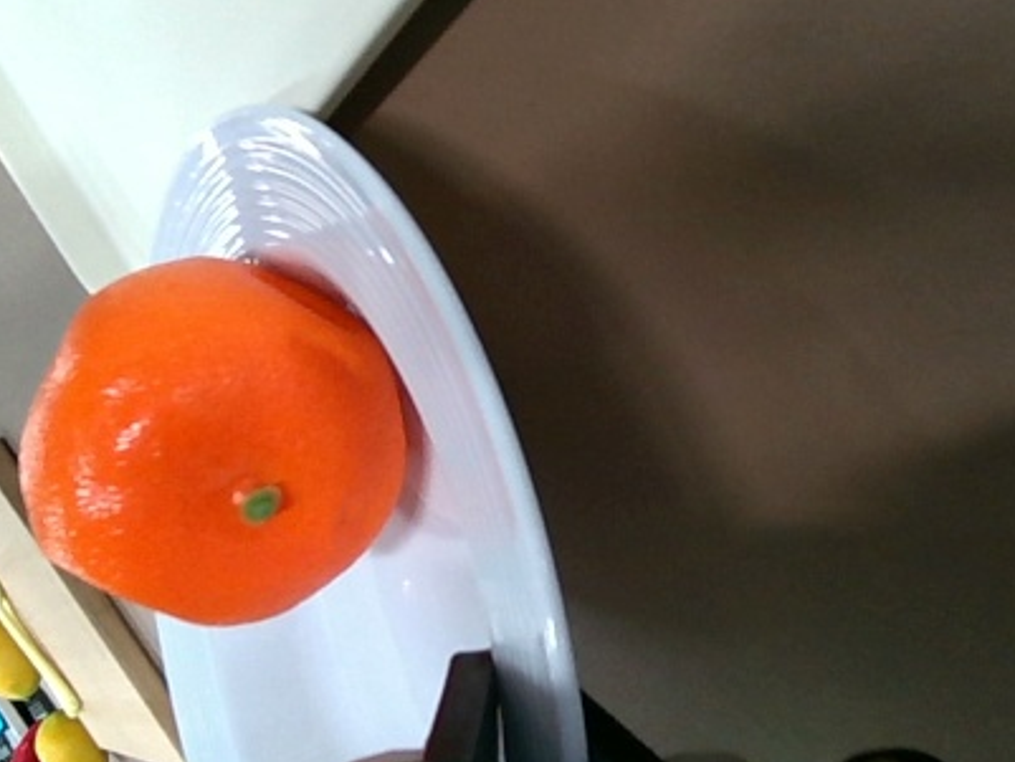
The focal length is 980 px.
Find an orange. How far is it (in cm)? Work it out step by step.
Location: (216, 451)
Opposite edges: (50, 365), (386, 521)
Size in pixels = √((386 − 50)² + (521 − 365)²) = 370 px
Real size ≈ 6.5 cm
Distance = focal length × real size / size in pixels = 980 × 6.5 / 370 = 17.2 cm
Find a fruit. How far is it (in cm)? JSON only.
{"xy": [3, 667], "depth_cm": 87.2}
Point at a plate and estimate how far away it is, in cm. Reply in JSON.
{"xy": [294, 697], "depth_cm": 26.0}
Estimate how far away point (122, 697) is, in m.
0.634
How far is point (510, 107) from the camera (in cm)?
16.8
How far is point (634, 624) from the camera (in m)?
0.214
